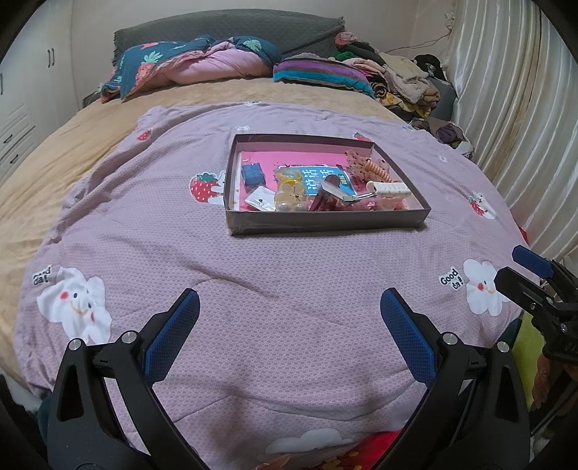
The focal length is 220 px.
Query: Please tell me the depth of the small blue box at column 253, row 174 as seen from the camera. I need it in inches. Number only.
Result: 12.5
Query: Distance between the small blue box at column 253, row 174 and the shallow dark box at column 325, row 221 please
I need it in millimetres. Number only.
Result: 129
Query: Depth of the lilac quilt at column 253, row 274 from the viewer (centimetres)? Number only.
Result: 23.2
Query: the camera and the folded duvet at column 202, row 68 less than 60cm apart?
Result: Nope
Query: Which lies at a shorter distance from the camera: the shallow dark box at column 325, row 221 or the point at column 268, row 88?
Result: shallow dark box at column 325, row 221
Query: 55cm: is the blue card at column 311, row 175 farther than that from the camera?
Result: Nope
